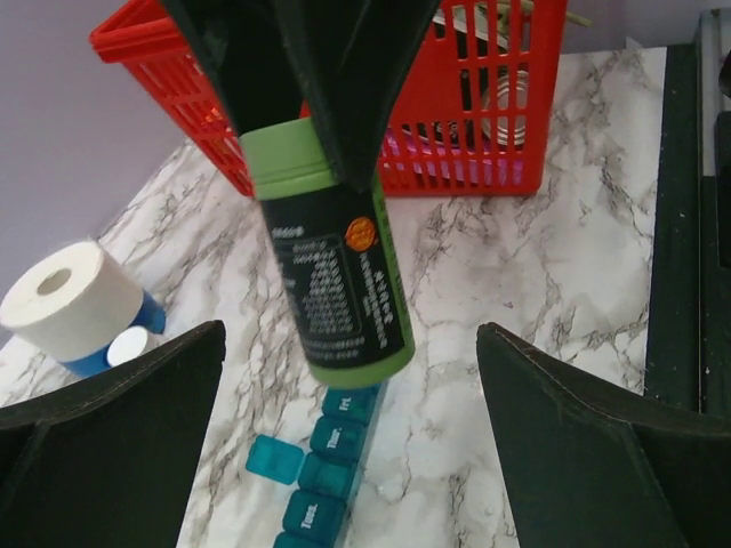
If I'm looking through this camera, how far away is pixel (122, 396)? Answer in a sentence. It's 8.9 cm away.
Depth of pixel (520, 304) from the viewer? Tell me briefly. 39.6 cm.
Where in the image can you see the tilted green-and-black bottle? (337, 285)
